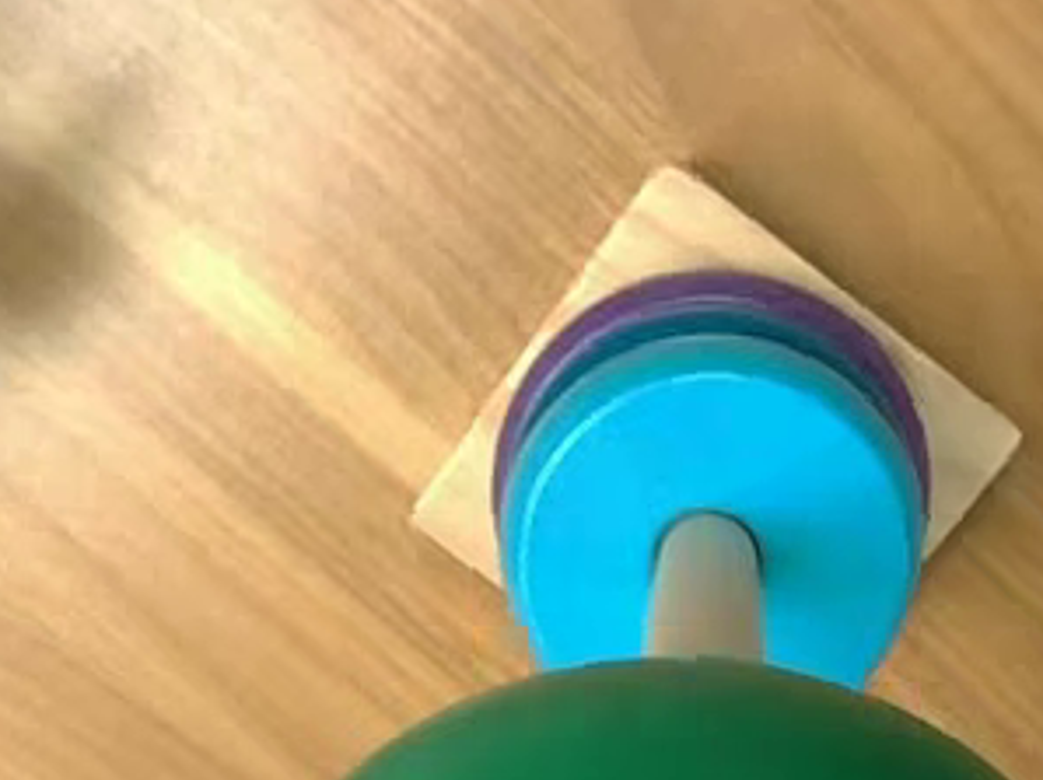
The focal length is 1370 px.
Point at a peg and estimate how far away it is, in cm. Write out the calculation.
Pixel: (705, 585)
Endpoints: (652, 584), (761, 590)
Size in the image = sqrt((761 - 652)^2 + (590 - 584)^2) = 109 px
Physical size ≈ 1.4 cm
Depth = focal length * physical size / size in the image = 1370 * 1.4 / 109 = 17.6 cm
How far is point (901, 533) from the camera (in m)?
0.204
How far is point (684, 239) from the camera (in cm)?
24.4
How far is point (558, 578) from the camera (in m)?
0.209
